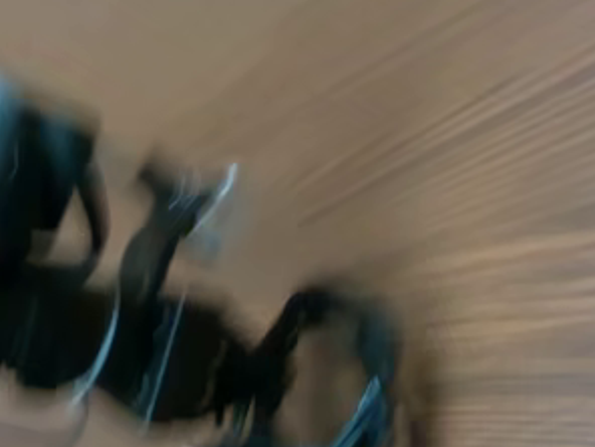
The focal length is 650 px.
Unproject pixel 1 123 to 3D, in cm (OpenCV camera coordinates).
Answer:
(-11.7, -3.9, 25.5)

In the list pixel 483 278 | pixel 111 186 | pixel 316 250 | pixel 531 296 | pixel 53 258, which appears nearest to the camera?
pixel 53 258

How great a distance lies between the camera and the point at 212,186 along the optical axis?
0.345 m

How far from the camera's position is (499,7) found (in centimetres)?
45.1

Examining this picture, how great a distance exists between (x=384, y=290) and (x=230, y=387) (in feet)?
0.381

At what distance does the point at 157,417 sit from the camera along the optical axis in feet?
1.045

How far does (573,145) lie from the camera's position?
34.6 cm

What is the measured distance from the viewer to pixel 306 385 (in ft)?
1.367

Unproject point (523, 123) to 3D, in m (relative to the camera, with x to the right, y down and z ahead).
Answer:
(0.132, -0.058, 0.381)

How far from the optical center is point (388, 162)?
1.523ft

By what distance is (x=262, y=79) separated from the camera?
0.713 m

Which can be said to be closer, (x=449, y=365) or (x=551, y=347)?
(x=551, y=347)

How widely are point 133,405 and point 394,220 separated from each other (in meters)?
0.202

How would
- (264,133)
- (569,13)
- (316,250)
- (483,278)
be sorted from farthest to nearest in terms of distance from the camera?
1. (264,133)
2. (316,250)
3. (569,13)
4. (483,278)

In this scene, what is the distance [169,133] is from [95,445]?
42.0 centimetres

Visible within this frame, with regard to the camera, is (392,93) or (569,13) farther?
(392,93)

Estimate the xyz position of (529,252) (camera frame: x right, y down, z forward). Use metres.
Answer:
(0.119, 0.015, 0.335)

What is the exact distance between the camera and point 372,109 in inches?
20.20

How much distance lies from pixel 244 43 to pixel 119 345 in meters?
0.569

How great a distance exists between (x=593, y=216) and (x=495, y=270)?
5.7 cm

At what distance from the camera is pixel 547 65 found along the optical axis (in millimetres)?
388

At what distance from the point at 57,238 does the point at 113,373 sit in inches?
2.79

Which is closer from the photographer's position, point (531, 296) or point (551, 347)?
point (551, 347)
